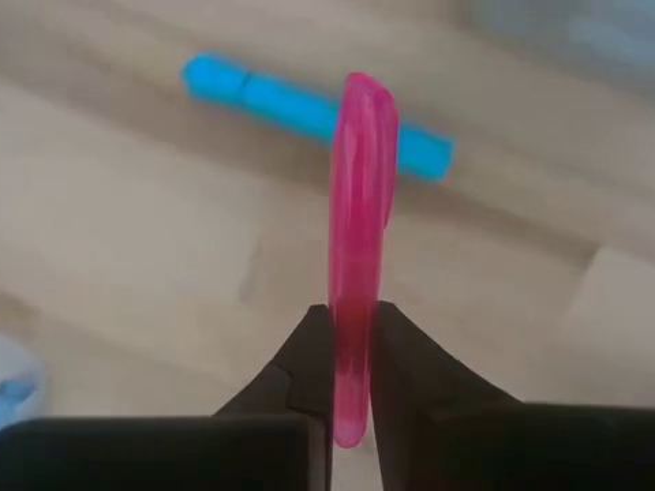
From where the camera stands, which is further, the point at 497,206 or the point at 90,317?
the point at 90,317

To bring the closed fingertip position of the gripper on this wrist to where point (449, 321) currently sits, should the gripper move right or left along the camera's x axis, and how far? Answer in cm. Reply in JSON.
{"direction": "right", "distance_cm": 5.6}

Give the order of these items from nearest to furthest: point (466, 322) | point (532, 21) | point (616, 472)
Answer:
point (616, 472) → point (532, 21) → point (466, 322)

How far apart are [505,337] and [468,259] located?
0.146 feet

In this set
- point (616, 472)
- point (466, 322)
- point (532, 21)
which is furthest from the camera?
point (466, 322)

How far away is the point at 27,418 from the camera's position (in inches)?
9.76

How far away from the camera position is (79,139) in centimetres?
21.7

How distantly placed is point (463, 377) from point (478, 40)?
17.1cm

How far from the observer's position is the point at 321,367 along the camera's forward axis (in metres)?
0.072

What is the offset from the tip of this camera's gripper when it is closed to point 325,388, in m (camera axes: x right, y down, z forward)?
(-0.005, 0.002, -0.044)

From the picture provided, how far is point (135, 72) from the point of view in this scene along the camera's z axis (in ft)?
0.682

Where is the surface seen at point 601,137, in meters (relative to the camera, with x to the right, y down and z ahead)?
(0.120, -0.048, 0.200)

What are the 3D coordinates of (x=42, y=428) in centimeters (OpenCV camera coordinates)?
(-2.2, 1.4, 3.3)

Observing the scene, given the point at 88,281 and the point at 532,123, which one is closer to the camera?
the point at 532,123

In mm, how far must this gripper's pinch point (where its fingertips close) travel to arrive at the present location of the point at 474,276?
127

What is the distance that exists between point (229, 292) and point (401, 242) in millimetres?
92

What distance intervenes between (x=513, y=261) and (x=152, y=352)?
19.5 cm

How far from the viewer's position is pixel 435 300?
0.222 m

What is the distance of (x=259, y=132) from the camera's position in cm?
21.0

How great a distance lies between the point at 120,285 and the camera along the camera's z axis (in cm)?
23.2

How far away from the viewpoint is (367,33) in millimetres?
197

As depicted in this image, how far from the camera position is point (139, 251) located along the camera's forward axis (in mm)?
227

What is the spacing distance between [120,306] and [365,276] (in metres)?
0.184

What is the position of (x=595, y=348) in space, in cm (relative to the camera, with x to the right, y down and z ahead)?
(13.1, 5.0, 22.1)

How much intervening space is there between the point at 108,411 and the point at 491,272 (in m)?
0.226

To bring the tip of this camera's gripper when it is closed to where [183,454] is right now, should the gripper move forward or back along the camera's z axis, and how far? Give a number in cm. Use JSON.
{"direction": "back", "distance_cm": 7.5}

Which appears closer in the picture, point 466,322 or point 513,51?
point 513,51
